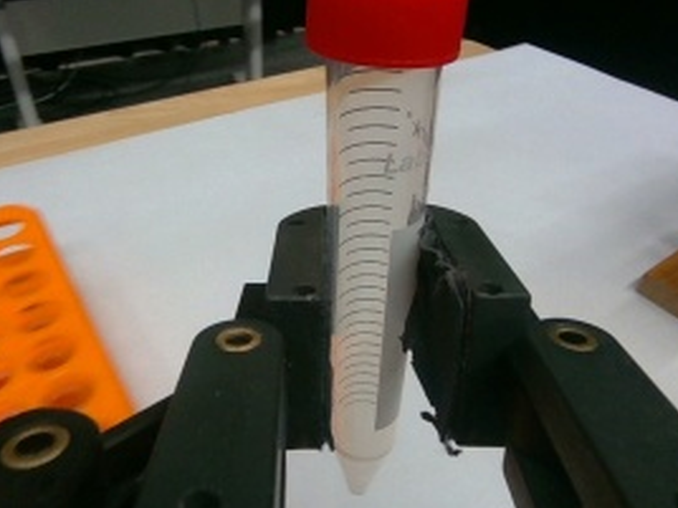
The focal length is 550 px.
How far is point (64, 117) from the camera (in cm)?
177.8
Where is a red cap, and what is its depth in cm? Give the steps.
Location: (385, 1)
Opposite edges: (309, 4), (463, 18)
Span in pixels = √((463 − 309)² + (18 − 4)²) = 155 px
True span ≈ 2.0 cm
Distance from the camera = focal length × true span ÷ span in pixels = 550 × 2.0 ÷ 155 = 7.1 cm
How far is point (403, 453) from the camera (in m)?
0.231
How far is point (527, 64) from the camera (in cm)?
61.3
